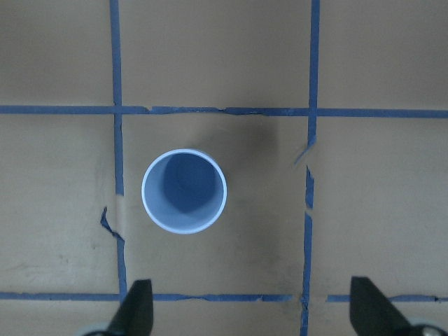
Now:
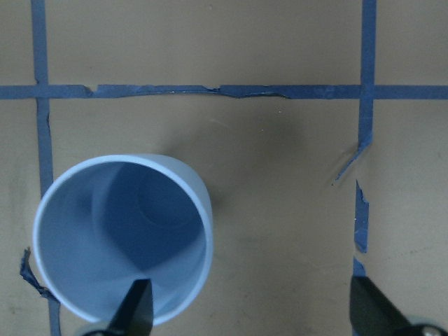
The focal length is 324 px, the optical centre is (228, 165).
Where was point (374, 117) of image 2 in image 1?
[316, 128]
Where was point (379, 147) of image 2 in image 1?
[320, 145]
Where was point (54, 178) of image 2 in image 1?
[124, 162]
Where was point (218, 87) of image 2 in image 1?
[224, 109]
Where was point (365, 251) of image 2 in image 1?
[311, 208]
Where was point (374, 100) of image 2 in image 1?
[317, 117]
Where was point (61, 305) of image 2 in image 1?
[126, 242]
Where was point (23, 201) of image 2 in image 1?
[103, 177]
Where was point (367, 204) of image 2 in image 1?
[313, 179]
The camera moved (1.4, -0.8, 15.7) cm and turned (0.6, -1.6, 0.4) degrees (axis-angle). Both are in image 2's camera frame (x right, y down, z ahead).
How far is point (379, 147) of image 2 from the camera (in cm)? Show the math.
Same point in image 1: (320, 145)
Lens distortion: small
With the camera's turn undone = (320, 145) rotated by (-0.6, 1.6, -0.4) degrees = (330, 148)
Parallax in x = 330 − 379 = -49 px
Pixels from centre = 330 − 228 = 102 px
Depth = (focal length × move right − pixels from centre × move ahead) / parallax = (324 × 1.4 − 102 × 15.7) / (-49) = (453.6 − 1601.4) / (-49) = -1147.8 / (-49) = 23.4 cm
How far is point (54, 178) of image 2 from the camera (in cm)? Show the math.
Same point in image 1: (124, 162)
Lens distortion: small
With the camera's turn undone = (124, 162) rotated by (-0.6, 1.6, -0.4) degrees = (134, 166)
Parallax in x = 134 − 54 = 80 px
Pixels from centre = 134 − 228 = -94 px
Depth = (focal length × move right − pixels from centre × move ahead) / parallax = (324 × 1.4 − (-94) × 15.7) / 80 = (453.6 − (-1475.8)) / 80 = 1929.4 / 80 = 24.1 cm
